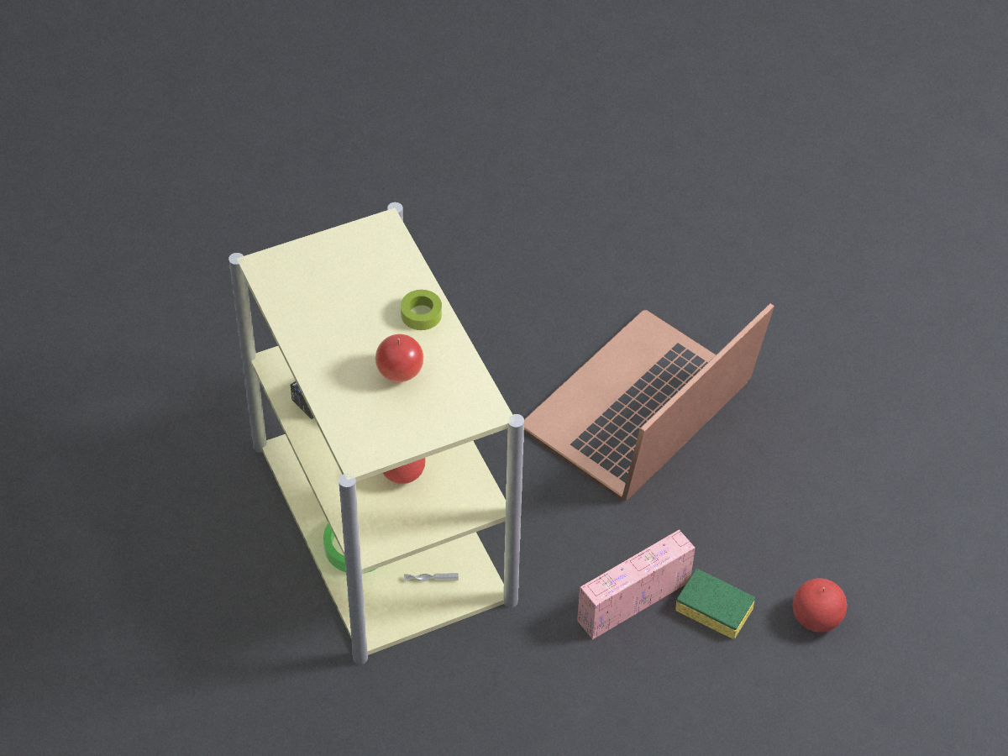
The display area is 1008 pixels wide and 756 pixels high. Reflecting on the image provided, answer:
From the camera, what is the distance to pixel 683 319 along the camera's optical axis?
344.0 centimetres

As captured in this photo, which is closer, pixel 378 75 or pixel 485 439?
pixel 485 439

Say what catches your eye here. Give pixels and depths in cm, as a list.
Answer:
- laptop (634,391): 333.3 cm

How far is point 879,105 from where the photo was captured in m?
3.743

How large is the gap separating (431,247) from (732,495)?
66.8 centimetres

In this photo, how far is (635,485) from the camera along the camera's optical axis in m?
3.204

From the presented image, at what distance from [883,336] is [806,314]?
0.409ft

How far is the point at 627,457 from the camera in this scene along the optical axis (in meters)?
3.256

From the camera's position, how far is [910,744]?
2.977 meters

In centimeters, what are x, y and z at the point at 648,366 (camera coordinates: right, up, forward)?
(22.3, 1.8, 336.5)

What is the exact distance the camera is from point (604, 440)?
327.5cm

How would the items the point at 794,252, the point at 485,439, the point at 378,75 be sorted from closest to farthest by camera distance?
the point at 485,439 → the point at 794,252 → the point at 378,75

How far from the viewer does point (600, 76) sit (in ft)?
12.397

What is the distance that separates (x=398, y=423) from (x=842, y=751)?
0.776 m

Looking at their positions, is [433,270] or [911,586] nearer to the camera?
[911,586]

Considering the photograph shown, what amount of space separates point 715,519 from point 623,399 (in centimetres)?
24.8

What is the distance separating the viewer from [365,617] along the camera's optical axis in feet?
10.101

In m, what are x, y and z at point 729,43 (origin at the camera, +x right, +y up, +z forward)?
(0.398, 0.591, 3.834)
